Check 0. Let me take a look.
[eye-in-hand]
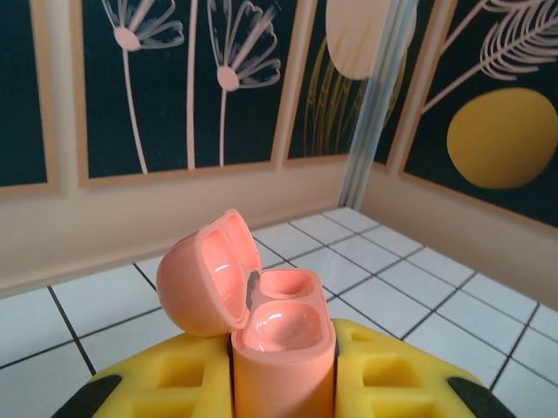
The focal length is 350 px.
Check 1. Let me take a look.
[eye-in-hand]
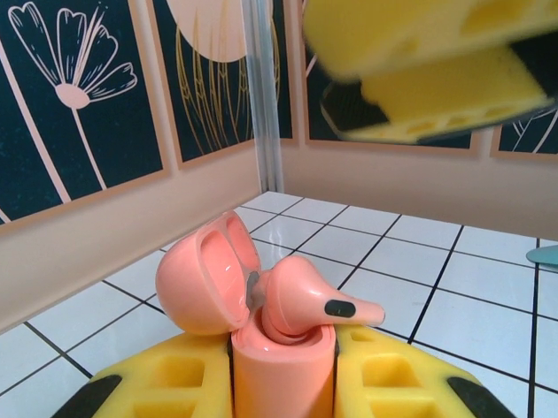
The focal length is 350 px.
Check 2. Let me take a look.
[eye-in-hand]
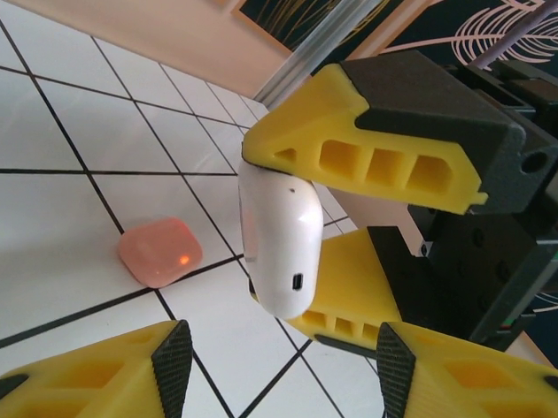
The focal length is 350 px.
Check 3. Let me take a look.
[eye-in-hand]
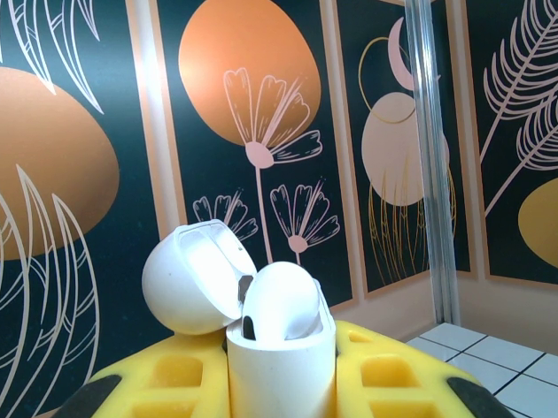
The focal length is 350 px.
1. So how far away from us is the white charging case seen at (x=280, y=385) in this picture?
The white charging case seen at (x=280, y=385) sits about 6.0 cm away.
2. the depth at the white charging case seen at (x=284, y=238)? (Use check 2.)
I'd estimate 9.5 cm.
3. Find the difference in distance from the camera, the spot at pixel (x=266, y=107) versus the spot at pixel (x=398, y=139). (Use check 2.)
It's 69.9 cm farther away.
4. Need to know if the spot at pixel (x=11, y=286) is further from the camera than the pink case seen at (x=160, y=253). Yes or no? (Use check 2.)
No
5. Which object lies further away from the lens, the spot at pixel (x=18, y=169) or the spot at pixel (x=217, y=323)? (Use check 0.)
I'd go with the spot at pixel (x=18, y=169).
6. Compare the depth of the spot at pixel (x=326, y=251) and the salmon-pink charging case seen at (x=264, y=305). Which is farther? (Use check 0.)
The spot at pixel (x=326, y=251), by depth.
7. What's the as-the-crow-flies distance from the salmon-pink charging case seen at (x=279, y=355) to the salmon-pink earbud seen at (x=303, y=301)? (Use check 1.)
Around 1.1 cm.
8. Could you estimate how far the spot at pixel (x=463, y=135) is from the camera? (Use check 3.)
Estimated at 75.5 cm.
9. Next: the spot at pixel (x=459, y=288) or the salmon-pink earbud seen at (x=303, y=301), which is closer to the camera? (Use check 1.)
Closer: the salmon-pink earbud seen at (x=303, y=301)
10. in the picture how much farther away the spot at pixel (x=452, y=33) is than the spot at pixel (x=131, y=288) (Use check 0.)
Roughly 22.6 cm farther from the camera.
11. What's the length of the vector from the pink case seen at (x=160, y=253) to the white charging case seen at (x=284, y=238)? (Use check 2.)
Looks like 15.8 cm.
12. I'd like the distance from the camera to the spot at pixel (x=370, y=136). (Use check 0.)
79.0 cm or so.
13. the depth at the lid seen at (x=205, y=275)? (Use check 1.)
About 6.3 cm.
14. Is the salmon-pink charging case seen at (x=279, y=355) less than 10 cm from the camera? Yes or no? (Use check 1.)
Yes
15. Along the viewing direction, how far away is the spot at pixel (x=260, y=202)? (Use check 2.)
Its depth is about 9.6 cm.
